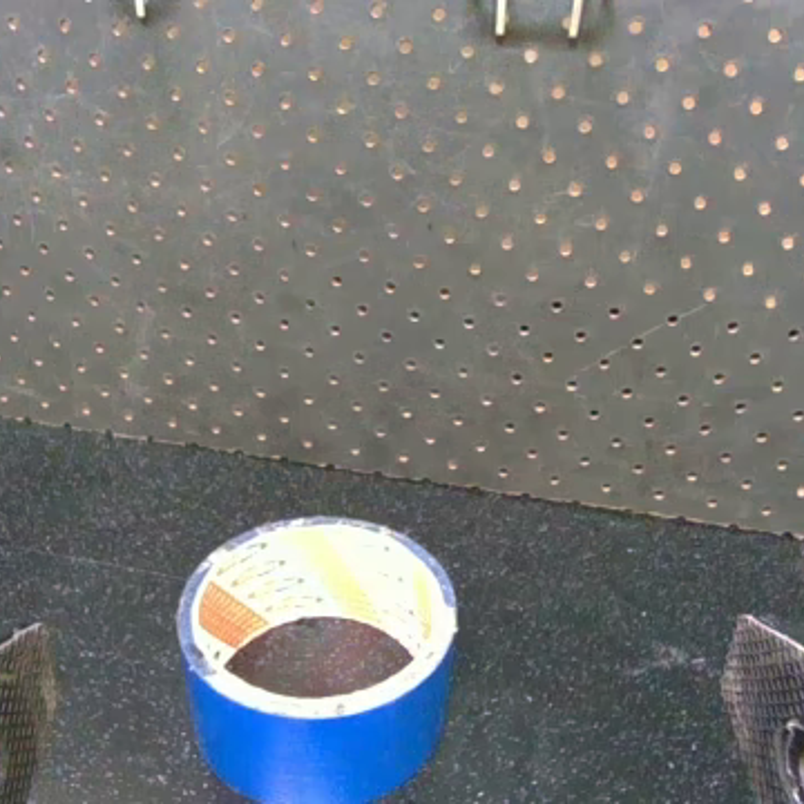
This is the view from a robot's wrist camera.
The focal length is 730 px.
To point right at the tape roll at x=322, y=657, I need to shift 3.0 centimetres to the left and 14.7 centimetres down.
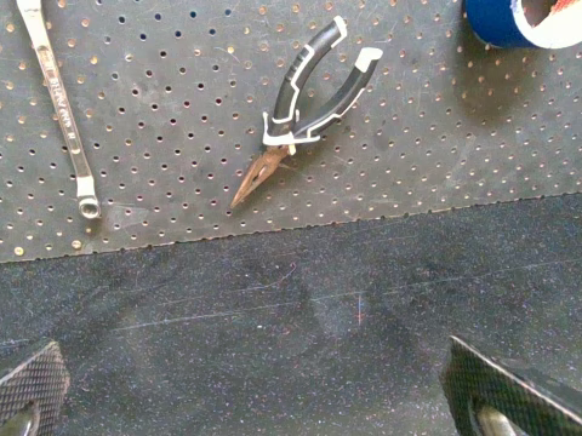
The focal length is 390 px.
To point right at the wrench at x=58, y=109, I need to shift 15.7 centimetres to the left and 1.5 centimetres up.
